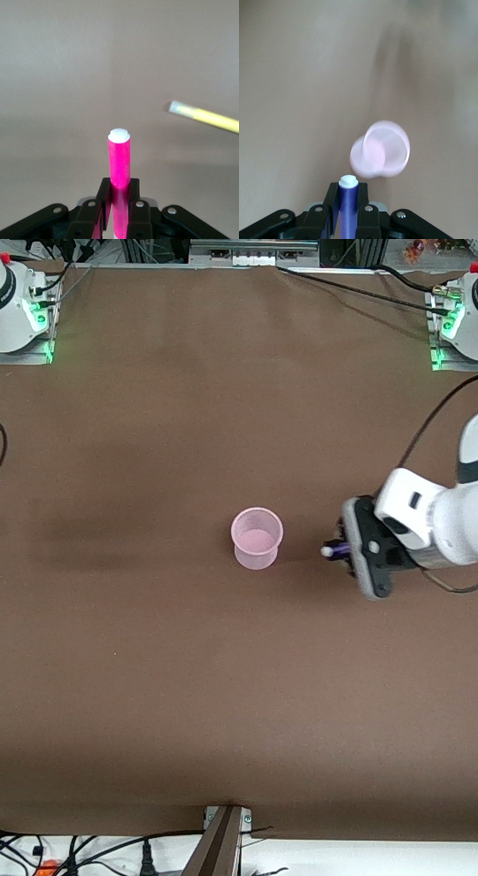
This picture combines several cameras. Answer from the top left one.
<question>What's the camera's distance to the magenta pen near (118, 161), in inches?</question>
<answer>The depth is 5.1 inches.</answer>
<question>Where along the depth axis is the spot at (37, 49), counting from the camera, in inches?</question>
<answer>The spot at (37, 49) sits about 10.8 inches away.</answer>
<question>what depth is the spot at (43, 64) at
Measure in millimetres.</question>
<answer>Somewhere near 277 millimetres.</answer>
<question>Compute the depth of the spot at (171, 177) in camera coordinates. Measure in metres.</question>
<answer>Roughly 0.279 metres.</answer>
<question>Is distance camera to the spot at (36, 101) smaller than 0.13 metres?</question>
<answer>no</answer>
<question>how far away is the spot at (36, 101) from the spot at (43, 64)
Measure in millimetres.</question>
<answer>It's about 54 millimetres.</answer>
